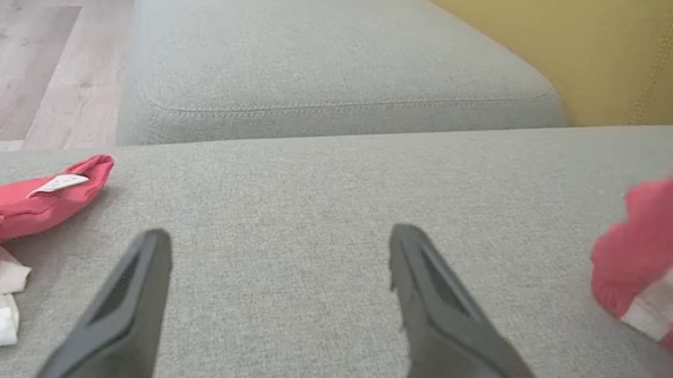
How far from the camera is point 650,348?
11.15 inches

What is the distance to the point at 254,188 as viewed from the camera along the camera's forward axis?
38.4 centimetres

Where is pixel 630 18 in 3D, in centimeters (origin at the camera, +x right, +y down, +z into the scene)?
(35.4, -20.7, 70.4)

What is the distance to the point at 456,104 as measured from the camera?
0.683m

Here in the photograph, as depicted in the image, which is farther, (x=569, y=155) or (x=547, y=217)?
(x=569, y=155)

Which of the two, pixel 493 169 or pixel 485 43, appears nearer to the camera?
pixel 493 169

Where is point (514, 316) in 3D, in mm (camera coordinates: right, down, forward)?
(90, 65, 291)

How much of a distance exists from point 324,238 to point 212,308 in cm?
8.6

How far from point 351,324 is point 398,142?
0.238 m

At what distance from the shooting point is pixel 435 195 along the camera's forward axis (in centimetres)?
38.9

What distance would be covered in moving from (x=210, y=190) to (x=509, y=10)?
2.321ft

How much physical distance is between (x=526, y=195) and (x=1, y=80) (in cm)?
155.4

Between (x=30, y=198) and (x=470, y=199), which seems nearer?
(x=30, y=198)

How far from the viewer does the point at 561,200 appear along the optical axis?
39.2 cm

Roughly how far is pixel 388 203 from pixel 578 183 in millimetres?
147

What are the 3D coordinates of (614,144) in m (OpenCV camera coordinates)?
(0.236, -0.038, 0.497)

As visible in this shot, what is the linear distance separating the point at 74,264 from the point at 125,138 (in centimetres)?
37.8

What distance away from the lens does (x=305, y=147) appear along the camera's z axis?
0.459 meters

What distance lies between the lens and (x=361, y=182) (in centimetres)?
39.9

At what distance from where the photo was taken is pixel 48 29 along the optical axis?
75.03 inches

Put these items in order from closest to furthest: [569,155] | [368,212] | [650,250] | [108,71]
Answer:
1. [650,250]
2. [368,212]
3. [569,155]
4. [108,71]

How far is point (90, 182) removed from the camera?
1.139 ft

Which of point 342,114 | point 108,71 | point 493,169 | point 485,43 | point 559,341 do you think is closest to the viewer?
point 559,341
